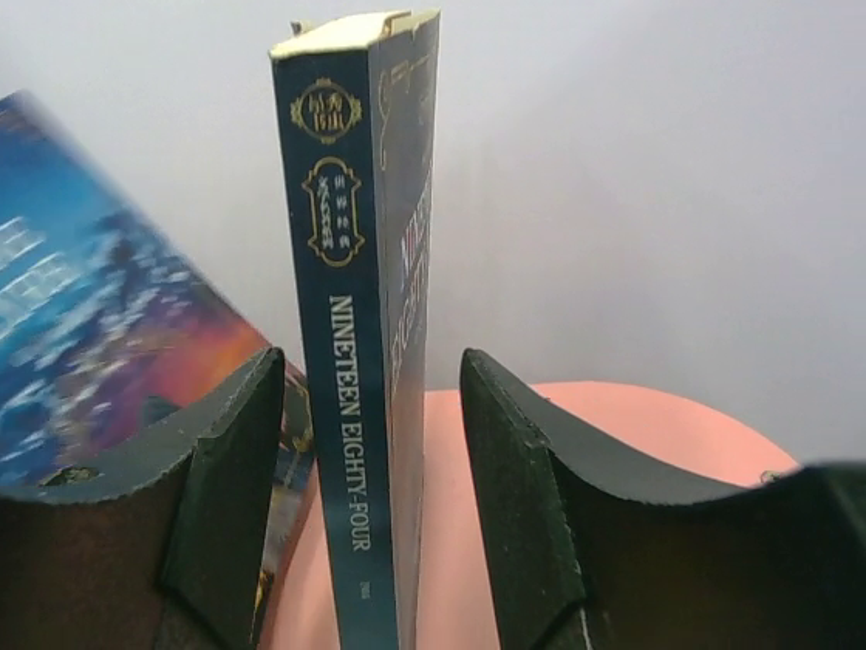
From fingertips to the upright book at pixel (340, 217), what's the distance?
Something like 2.2 in.
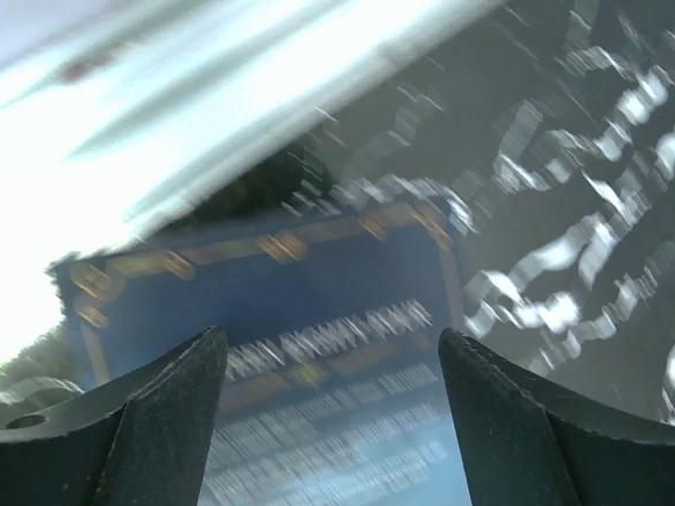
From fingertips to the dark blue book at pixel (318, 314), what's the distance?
Something like 0.8 in.
